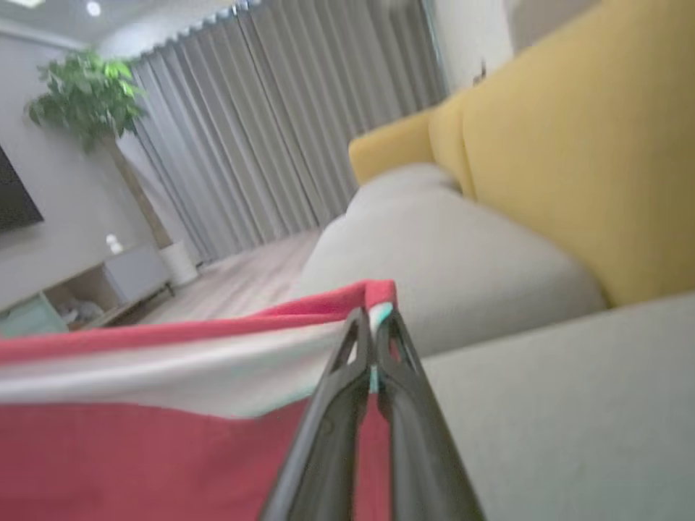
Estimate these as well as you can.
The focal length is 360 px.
Has the leafy plant at (87, 102) got more than 5 m of space between it and the camera? Return a boolean.
false
How far does the spot at pixel (216, 295) lie from the point of view of this shot? Measure in meters.
around 2.61 m
How far is the leafy plant at (87, 102) away from the spot at pixel (57, 213)? Measure in meters.
around 0.86 m
In this picture, how far from the camera is the spot at pixel (661, 99)? Measure in meters.
around 0.38 m
Please compute the straight-line distance between the spot at pixel (216, 295) and the spot at pixel (661, 99). Measure in meters.
around 2.61 m
The spot at pixel (203, 206) closer than the spot at pixel (486, 69)? Return a boolean.
false
